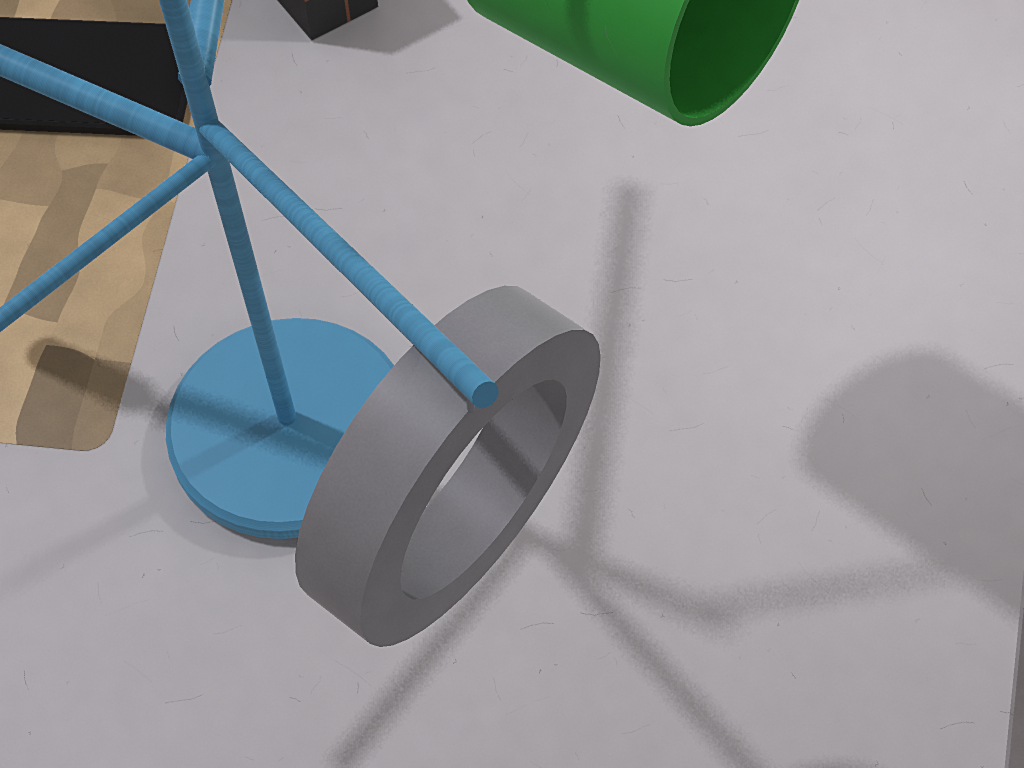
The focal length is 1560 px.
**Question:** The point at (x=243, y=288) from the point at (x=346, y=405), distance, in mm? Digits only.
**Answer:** 114

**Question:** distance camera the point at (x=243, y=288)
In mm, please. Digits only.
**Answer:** 612

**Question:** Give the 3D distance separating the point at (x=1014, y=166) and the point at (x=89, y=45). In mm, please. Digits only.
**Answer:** 488

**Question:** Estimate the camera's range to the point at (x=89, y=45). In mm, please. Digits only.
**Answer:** 831

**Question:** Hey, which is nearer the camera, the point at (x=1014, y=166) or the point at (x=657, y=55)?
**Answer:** point at (x=657, y=55)

